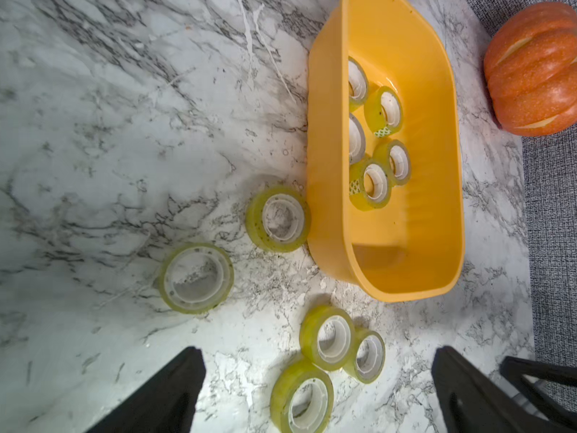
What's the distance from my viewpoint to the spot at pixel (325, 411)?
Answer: 177 millimeters
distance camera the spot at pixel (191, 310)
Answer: 143 millimeters
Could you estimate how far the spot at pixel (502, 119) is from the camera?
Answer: 424 millimeters
